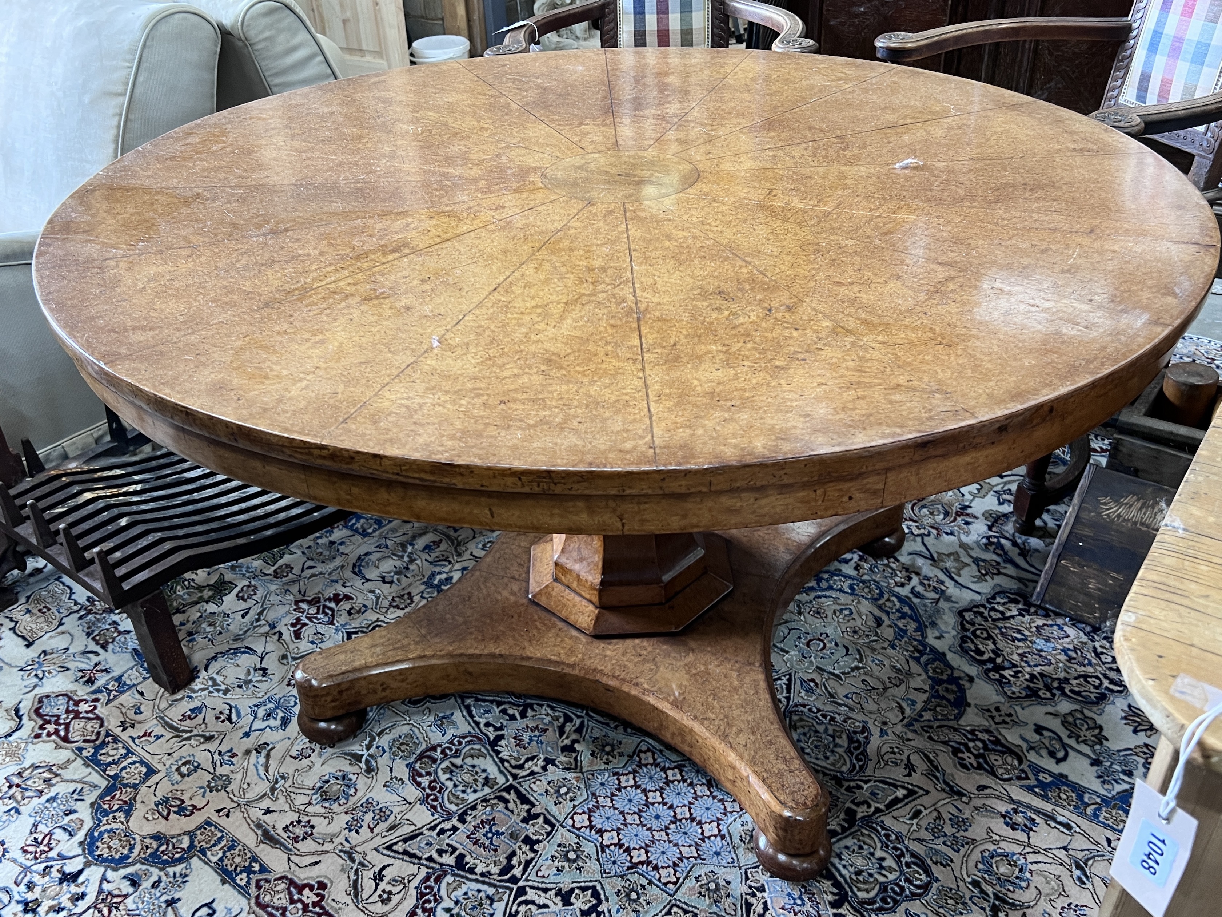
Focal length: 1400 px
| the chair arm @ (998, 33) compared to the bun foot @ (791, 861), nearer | the bun foot |
